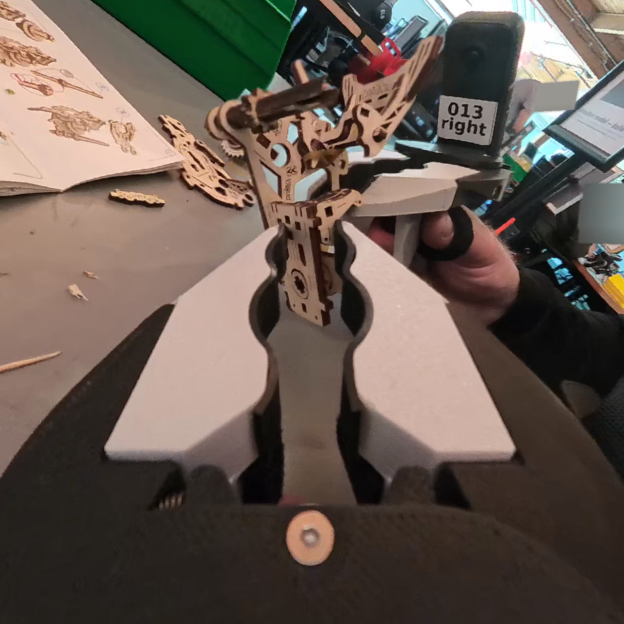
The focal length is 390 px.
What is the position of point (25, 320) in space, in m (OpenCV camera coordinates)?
(-0.110, 0.002, 0.151)

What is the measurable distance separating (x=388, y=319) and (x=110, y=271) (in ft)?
0.498

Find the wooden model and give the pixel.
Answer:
(301,184)

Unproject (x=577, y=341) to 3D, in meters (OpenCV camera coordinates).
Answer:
(0.210, 0.021, 0.315)

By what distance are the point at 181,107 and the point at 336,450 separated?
0.298 m

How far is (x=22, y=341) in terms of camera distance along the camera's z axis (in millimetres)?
146

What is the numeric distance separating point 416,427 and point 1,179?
19.2cm

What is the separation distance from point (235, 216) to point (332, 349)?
11.9 cm

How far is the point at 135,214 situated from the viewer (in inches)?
8.58

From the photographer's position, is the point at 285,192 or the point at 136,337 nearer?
the point at 136,337

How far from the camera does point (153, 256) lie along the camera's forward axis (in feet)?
0.690

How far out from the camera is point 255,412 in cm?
7.2

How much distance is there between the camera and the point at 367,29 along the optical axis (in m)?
1.403

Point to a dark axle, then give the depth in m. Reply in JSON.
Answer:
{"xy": [281, 103], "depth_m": 0.120}

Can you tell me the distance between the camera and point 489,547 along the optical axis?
52 mm

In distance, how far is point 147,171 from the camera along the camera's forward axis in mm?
233

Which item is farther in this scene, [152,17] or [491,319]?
[152,17]

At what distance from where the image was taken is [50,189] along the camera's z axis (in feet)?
0.608
